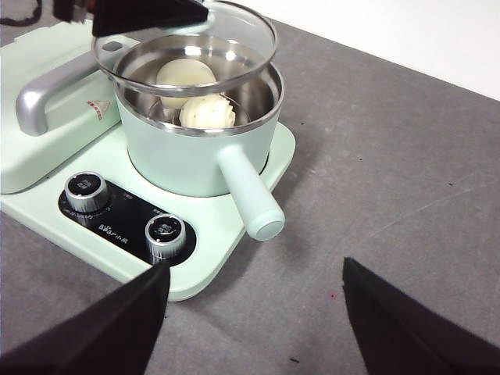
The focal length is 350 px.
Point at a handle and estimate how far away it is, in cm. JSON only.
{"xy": [248, 196], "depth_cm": 27.1}
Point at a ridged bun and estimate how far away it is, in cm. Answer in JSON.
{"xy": [207, 113], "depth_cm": 33.1}
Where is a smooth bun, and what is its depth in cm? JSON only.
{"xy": [186, 74], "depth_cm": 35.5}
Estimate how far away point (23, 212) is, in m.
0.306
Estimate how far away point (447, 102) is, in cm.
63.5
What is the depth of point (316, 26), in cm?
73.1
